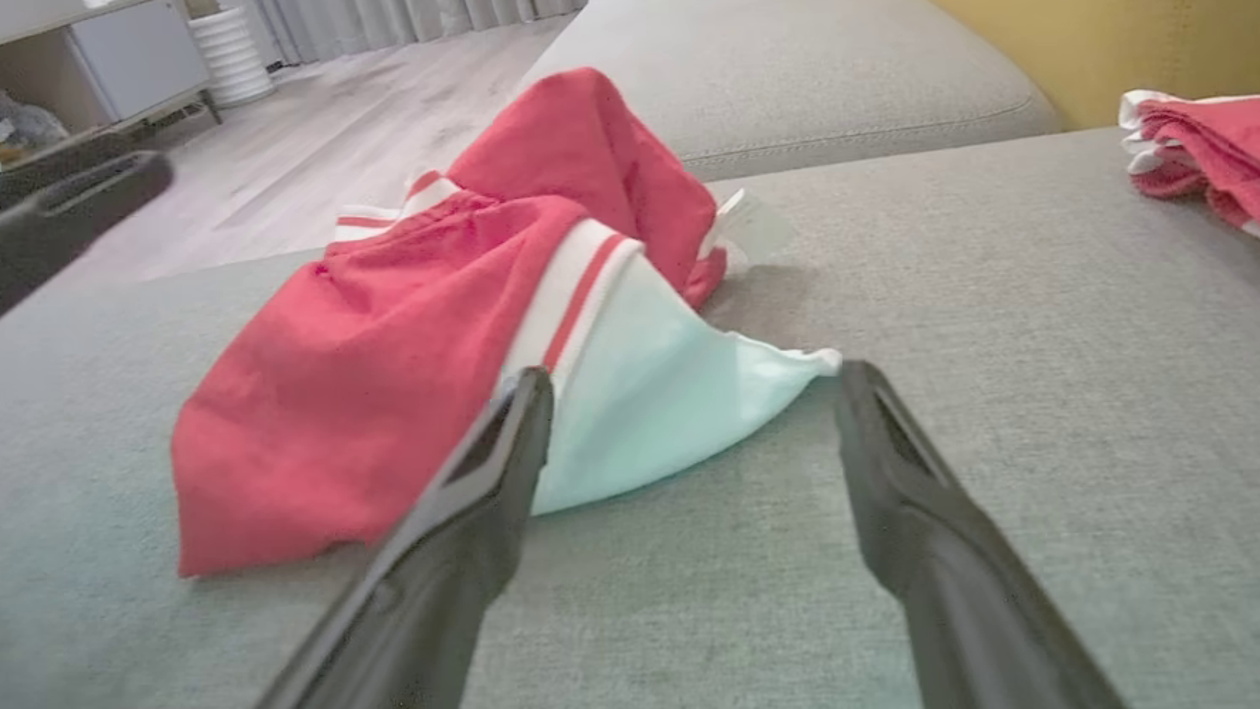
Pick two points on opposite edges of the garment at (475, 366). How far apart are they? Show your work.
Real size ≈ 19.9 cm
Endpoints: (180, 559), (715, 211)
Size in pixels = √((715 - 180)² + (559 - 211)²) = 638 px
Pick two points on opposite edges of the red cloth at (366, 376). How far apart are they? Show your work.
Real size ≈ 18.6 cm
Endpoints: (179, 513), (672, 154)
Size in pixels = √((672 - 179)² + (513 - 154)²) = 610 px
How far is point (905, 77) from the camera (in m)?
0.603
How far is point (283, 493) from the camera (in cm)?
19.9
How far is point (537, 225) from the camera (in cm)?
18.6
